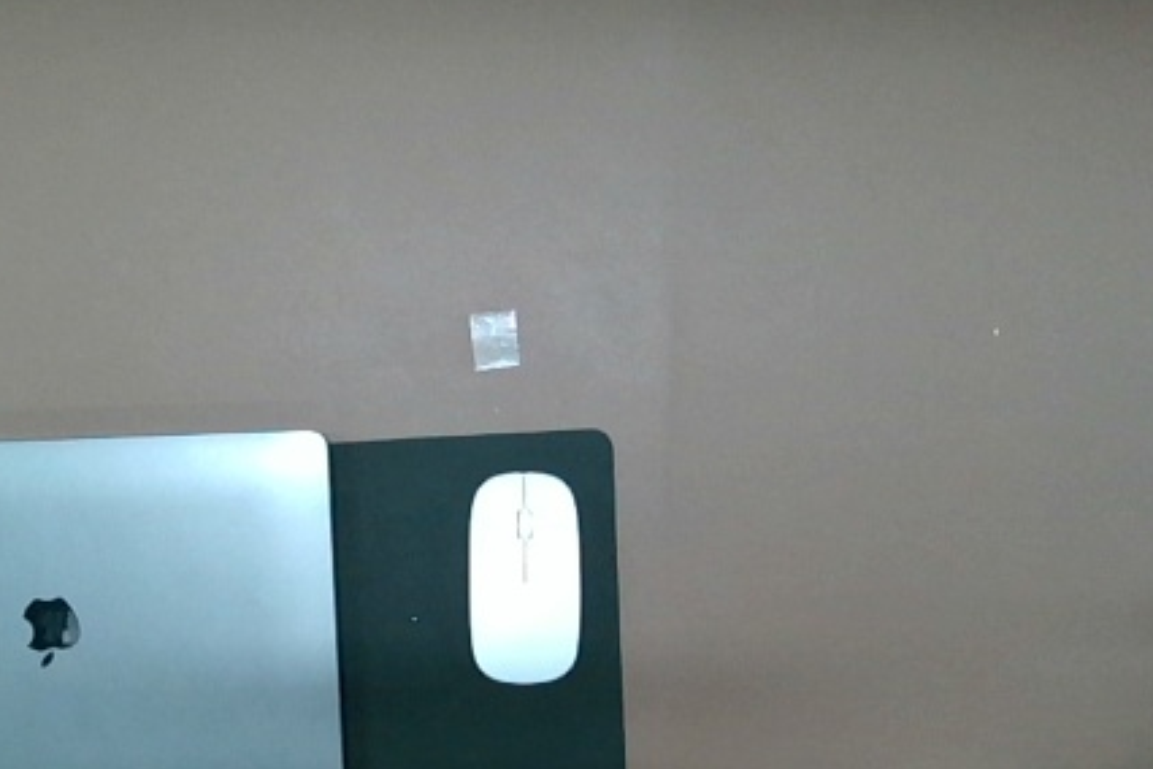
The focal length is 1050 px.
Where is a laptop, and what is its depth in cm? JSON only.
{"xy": [47, 632], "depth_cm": 56.2}
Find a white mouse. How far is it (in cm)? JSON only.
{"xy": [521, 510], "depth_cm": 56.1}
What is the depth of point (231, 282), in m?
0.559
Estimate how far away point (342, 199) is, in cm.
55.4
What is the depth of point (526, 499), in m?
0.561
